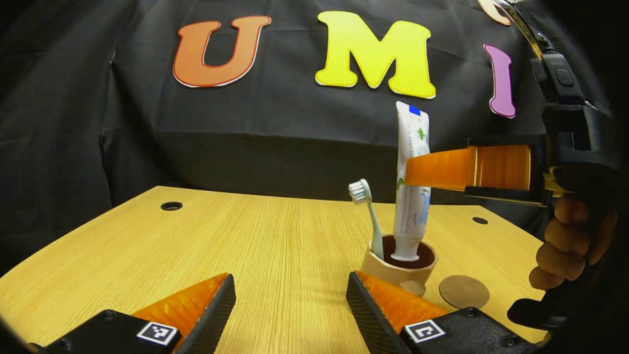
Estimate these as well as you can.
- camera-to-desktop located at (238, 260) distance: 11.4 inches.
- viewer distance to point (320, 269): 11.5 inches.
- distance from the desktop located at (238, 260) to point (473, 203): 29.7 inches.
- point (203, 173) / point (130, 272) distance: 15.4 inches.
